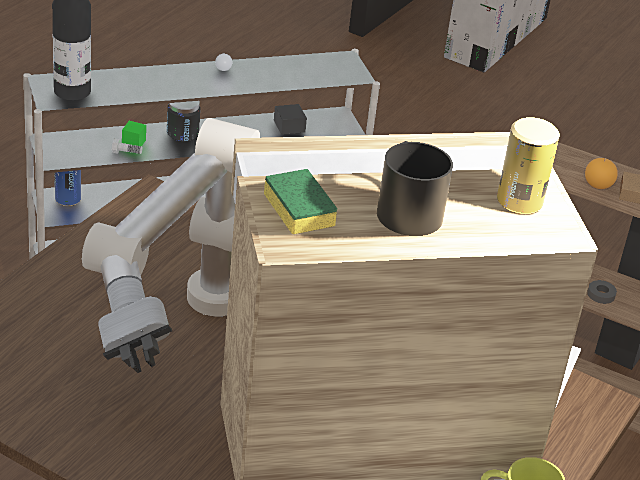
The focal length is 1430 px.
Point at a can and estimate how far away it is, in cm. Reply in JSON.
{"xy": [527, 165], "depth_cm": 193.0}
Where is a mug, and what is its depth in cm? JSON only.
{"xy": [414, 196], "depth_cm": 187.8}
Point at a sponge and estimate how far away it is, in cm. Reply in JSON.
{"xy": [300, 201], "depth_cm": 190.3}
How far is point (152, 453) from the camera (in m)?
2.153
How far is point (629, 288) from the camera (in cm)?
362.6
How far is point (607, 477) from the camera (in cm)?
353.5
